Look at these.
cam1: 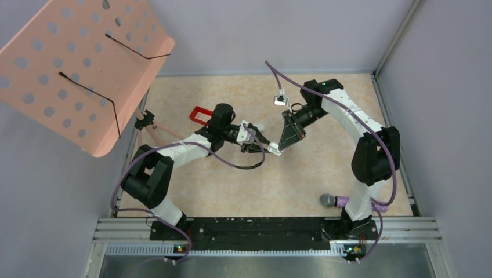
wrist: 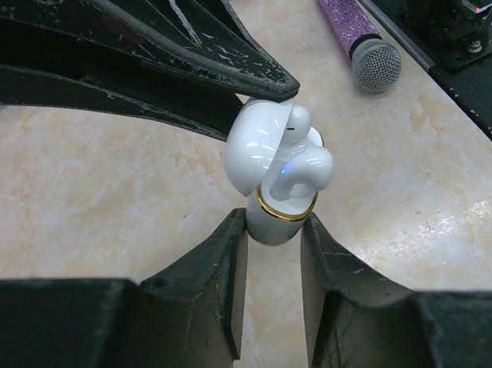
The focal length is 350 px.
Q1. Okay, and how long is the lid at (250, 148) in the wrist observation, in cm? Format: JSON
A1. {"estimate_cm": 3.3}

